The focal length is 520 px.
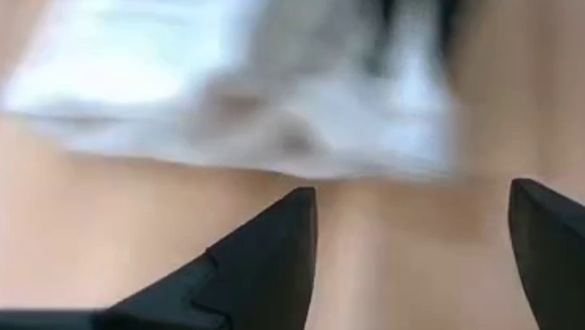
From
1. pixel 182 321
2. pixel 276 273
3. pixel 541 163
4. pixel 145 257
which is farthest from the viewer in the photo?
pixel 145 257

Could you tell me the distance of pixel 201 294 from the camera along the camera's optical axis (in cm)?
6.5

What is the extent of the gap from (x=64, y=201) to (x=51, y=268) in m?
0.025

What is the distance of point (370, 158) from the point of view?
0.408 ft

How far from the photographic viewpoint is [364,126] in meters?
0.125

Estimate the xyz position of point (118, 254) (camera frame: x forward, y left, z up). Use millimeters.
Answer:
(192, 59, -30)

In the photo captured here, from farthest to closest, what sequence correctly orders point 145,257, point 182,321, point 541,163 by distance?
point 145,257 > point 541,163 > point 182,321

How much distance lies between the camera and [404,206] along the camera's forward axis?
15.1 centimetres

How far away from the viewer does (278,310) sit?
0.278 feet

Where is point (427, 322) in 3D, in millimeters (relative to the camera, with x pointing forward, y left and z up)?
(138, -37, -42)

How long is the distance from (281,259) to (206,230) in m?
0.097

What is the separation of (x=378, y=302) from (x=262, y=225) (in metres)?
0.072

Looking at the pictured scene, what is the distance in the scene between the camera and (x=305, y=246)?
10.1 cm

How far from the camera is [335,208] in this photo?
0.526ft

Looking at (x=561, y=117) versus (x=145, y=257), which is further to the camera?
(x=145, y=257)

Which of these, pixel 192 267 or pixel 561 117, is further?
pixel 561 117

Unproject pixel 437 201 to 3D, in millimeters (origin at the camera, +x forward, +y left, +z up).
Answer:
(147, -42, -11)

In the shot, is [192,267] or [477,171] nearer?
[192,267]

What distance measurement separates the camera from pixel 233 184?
7.02 inches

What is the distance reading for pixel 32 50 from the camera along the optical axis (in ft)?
0.821

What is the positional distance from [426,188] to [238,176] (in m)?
0.064

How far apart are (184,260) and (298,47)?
0.273 feet

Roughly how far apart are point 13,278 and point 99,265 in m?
0.040
